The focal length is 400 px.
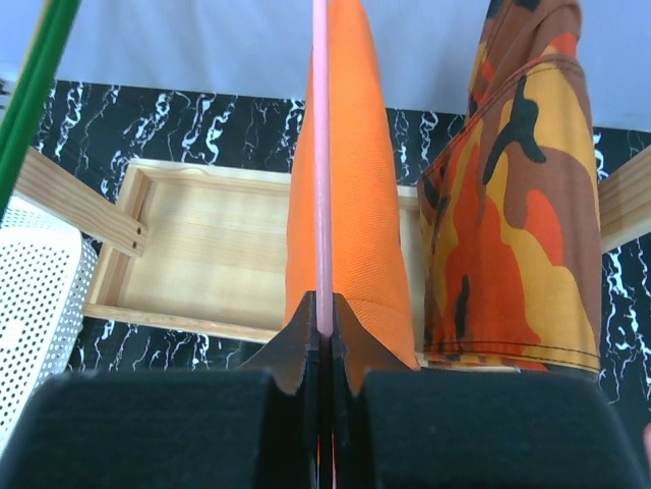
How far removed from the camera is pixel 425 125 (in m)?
0.642

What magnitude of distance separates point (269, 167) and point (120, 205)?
0.224 metres

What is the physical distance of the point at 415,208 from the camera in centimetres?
57.2

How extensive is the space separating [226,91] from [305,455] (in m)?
0.699

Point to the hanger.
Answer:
(322, 153)

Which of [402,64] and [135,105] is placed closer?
[402,64]

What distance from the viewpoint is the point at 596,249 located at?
21.2 centimetres

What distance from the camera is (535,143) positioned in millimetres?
235

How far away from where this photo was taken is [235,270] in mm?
580

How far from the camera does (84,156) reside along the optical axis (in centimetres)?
65.6

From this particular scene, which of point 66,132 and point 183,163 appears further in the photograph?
point 66,132

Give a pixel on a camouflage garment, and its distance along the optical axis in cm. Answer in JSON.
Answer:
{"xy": [519, 204], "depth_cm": 23.7}

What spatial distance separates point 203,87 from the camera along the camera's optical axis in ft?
2.199

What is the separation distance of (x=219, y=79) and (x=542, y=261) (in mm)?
592

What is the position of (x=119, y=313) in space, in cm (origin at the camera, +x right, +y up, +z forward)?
(-27.8, -8.5, 52.4)

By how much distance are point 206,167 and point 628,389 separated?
0.645 m

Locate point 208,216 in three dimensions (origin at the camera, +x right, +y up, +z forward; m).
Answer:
(-0.185, 0.049, 0.607)

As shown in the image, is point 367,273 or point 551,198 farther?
point 551,198

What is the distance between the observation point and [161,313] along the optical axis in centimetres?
56.6
